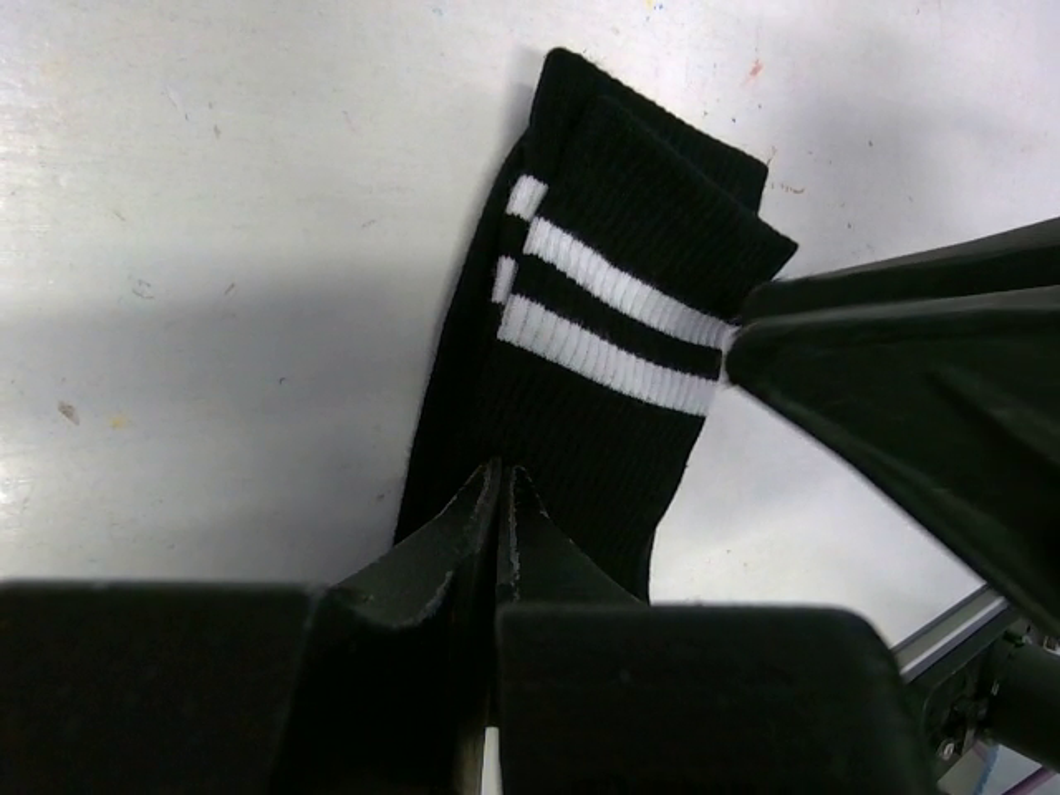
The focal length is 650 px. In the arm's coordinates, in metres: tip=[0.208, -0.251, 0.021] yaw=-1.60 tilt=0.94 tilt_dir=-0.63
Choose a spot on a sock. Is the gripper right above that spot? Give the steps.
Sock: pixel (638, 265)
Where the gripper would land: (471, 467)
Gap right in the picture ≈ 0.040 m
Gap up in the picture ≈ 0.049 m
Picture right, in the arm's axes = (cos(yaw), sin(yaw)) = (cos(-1.60), sin(-1.60)) = (-0.029, -1.000)
Picture up, in the arm's axes = (-sin(yaw), cos(yaw)) = (1.000, -0.029)
Move = gap right * picture right + gap up * picture up = 0.040 * (-0.029, -1.000) + 0.049 * (1.000, -0.029) = (0.048, -0.041) m
Goal = tip + move = (0.208, -0.251) + (0.048, -0.041) = (0.256, -0.292) m
Distance to move = sqrt(0.048^2 + (-0.041)^2) = 0.063 m
Lined up (within 0.02 m)? 0.063 >= 0.02, so no
